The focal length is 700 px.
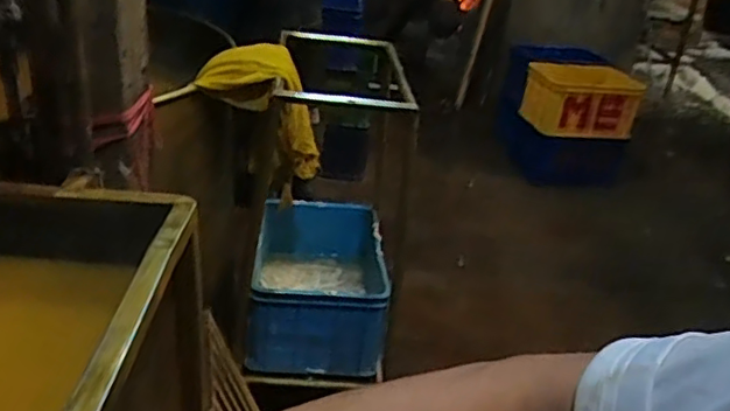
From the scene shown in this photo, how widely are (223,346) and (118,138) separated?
0.45 metres

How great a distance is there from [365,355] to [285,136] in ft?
2.07

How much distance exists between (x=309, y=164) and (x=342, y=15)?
4.396 feet

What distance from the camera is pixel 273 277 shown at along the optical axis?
2.03 meters

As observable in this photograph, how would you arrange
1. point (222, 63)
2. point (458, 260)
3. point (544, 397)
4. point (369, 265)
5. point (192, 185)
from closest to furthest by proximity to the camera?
point (544, 397)
point (222, 63)
point (192, 185)
point (369, 265)
point (458, 260)

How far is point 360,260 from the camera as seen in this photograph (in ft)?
6.81

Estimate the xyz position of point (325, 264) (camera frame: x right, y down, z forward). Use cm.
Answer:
(-11.5, 17.4, 205.5)

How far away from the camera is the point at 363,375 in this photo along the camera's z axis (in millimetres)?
1870

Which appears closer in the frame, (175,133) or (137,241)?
(137,241)

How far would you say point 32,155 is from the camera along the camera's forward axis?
1.18 metres

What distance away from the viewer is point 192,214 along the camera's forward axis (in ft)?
3.19

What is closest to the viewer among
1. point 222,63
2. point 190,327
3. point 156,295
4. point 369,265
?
point 156,295

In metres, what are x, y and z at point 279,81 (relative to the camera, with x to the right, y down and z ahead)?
(-0.183, -0.265, 1.488)

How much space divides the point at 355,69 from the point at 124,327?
2231 millimetres

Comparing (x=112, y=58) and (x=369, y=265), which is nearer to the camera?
(x=112, y=58)

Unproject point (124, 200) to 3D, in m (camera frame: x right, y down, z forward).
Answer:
(-0.335, -0.007, 0.969)

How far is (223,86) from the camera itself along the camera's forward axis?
1.46 meters

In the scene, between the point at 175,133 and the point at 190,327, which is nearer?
the point at 190,327

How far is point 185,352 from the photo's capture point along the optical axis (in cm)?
104.5

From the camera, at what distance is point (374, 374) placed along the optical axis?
74.92 inches

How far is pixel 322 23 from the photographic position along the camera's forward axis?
110.81 inches

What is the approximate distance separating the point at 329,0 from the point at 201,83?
4.749ft

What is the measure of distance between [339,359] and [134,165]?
86.7cm
